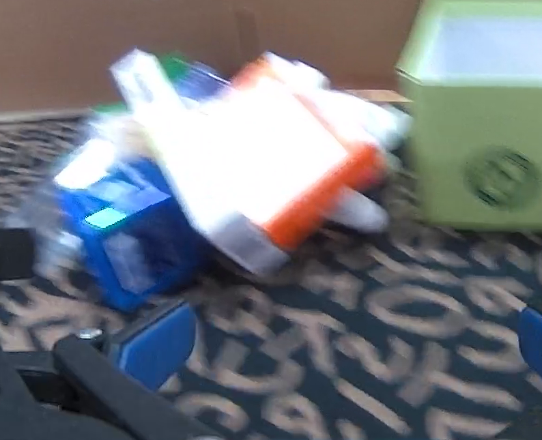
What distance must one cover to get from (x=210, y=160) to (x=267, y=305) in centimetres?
7.5

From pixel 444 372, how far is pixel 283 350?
0.231ft

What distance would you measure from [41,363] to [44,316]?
0.669 ft

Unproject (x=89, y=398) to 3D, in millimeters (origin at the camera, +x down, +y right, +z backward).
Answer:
(29, -30, -76)

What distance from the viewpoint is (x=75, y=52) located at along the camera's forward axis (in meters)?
0.501

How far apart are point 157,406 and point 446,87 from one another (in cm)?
19.9

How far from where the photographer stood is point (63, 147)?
1.530 feet

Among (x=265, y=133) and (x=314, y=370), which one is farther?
(x=265, y=133)

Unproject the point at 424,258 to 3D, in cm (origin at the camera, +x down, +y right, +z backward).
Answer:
(2.1, 7.8, -25.2)

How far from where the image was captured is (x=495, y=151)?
0.749 ft

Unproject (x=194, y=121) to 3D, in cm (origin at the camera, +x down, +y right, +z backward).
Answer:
(-5.0, -4.0, -25.5)

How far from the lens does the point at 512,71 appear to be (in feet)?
1.105

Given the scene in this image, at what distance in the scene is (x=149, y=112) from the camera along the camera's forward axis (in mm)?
254

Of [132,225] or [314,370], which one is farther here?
[132,225]

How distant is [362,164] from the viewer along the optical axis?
24.6cm

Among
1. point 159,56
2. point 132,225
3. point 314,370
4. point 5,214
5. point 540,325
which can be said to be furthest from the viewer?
point 159,56

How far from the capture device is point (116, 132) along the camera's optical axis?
0.300 metres

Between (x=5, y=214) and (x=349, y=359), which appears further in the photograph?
(x=5, y=214)

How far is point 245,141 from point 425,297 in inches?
4.70

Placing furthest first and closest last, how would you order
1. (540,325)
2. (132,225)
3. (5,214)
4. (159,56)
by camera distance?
(159,56) → (5,214) → (132,225) → (540,325)

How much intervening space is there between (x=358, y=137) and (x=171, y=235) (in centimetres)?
10.7

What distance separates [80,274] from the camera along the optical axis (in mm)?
293

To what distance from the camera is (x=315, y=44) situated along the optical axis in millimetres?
409
